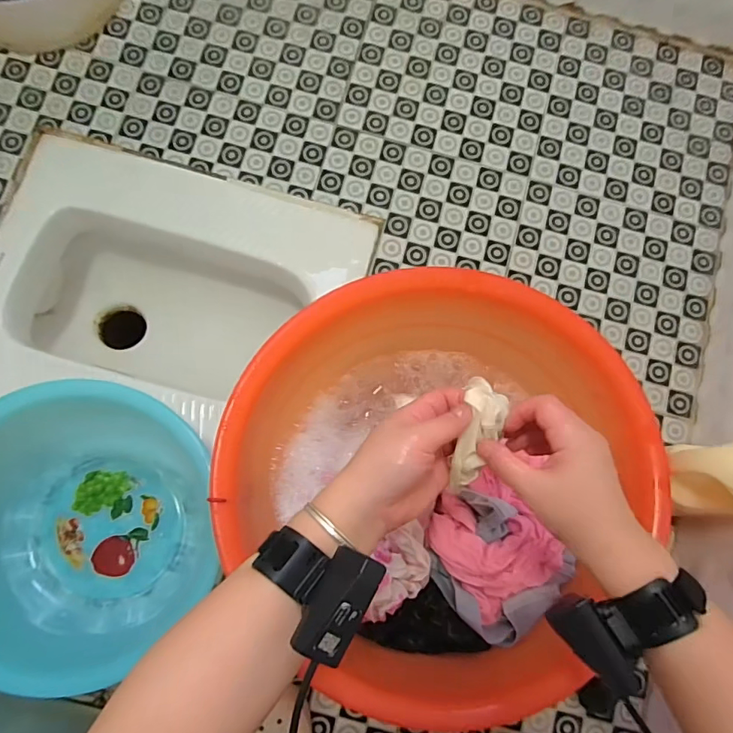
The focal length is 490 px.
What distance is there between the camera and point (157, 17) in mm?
857

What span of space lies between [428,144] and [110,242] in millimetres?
511

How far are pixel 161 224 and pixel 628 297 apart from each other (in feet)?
2.269

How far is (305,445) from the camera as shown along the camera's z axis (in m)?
0.628

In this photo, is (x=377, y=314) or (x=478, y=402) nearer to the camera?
(x=478, y=402)

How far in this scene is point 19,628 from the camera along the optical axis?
0.532m

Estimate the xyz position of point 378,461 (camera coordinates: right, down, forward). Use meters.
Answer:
(0.010, 0.072, 0.349)

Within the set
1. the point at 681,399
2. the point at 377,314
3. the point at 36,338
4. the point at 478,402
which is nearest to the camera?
the point at 478,402

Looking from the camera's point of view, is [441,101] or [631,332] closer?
[631,332]

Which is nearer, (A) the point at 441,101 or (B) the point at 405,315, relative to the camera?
(B) the point at 405,315

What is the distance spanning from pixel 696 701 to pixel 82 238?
914 millimetres

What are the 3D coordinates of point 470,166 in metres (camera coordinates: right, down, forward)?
(0.160, -0.291, 0.793)

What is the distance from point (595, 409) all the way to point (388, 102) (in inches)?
22.17

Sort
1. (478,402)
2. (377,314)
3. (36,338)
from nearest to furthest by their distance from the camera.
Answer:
(478,402)
(377,314)
(36,338)

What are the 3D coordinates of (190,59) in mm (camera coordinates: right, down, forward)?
(-266, -455, 836)

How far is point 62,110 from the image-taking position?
31.53 inches

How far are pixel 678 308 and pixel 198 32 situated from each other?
0.843m

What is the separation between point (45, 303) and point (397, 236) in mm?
550

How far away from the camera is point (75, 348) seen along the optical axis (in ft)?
2.748

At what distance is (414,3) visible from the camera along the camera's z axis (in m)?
0.884

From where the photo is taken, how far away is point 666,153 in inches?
32.31

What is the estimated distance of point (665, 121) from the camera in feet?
2.761

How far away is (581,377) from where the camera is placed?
596 millimetres
